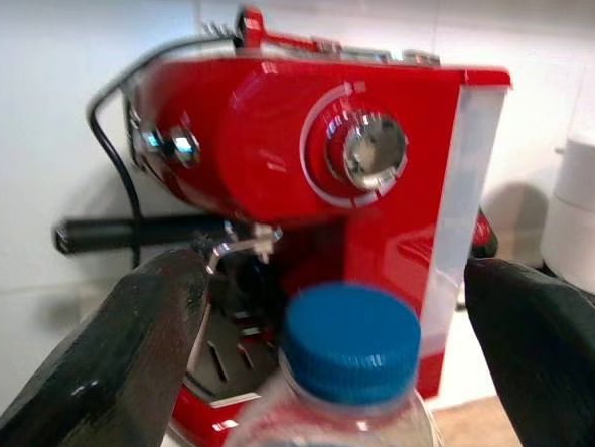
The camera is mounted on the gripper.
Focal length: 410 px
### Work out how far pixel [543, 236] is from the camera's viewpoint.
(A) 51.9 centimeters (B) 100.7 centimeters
A

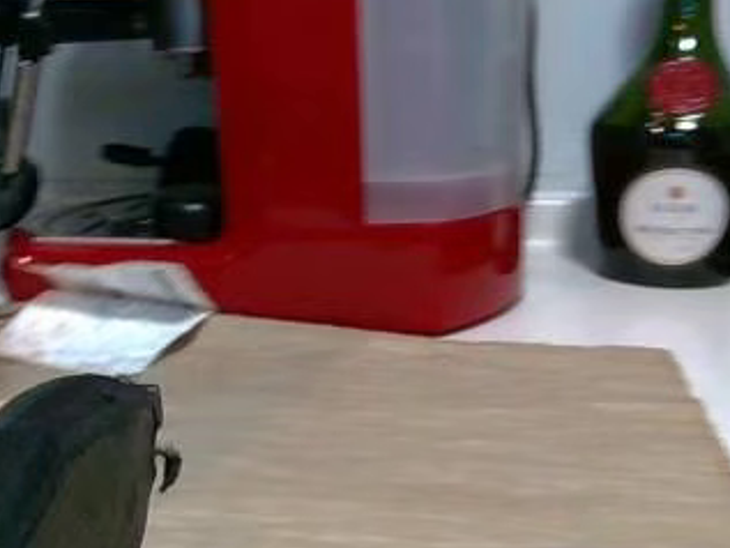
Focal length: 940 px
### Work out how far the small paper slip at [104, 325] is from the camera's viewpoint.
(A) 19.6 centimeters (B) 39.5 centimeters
B

